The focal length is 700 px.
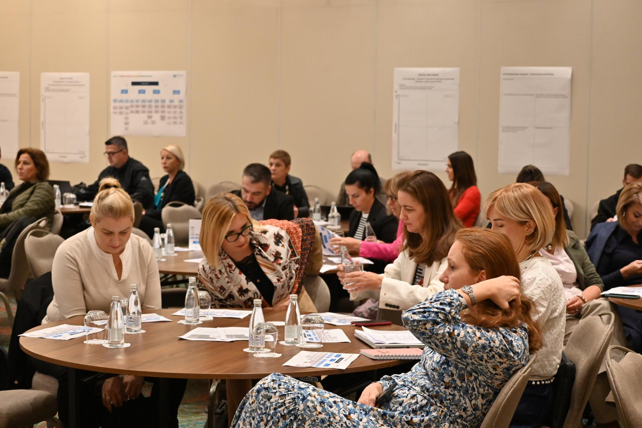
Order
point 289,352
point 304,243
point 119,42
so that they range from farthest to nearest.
point 119,42 > point 304,243 > point 289,352

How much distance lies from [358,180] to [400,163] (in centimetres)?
381

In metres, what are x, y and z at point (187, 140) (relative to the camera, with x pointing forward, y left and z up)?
(10.48, 1.98, 1.09)

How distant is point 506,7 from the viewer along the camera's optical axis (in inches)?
356

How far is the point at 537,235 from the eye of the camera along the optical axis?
3.06m

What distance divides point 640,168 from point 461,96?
245 centimetres

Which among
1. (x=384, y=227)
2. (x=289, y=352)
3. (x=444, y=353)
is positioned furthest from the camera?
(x=384, y=227)

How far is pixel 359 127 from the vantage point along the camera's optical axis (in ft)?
32.1

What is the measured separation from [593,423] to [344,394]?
1.85 meters

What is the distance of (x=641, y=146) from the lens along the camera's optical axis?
880 cm

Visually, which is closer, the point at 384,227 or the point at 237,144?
the point at 384,227

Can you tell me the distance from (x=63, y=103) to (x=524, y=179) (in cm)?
741

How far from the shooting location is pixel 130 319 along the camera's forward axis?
3277mm

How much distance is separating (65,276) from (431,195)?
77.0 inches

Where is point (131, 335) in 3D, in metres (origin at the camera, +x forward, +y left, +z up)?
(3.22, 0.87, -0.56)

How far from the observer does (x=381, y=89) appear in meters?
9.64

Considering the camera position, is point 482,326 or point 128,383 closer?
point 482,326

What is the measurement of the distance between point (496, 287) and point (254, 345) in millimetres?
1112

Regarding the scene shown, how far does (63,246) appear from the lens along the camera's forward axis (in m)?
3.53

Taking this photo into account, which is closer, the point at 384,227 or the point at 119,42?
the point at 384,227

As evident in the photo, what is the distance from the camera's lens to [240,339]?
10.4ft

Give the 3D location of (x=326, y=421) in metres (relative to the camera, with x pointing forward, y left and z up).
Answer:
(2.35, -0.02, -0.69)

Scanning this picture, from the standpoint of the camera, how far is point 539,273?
2.80 meters
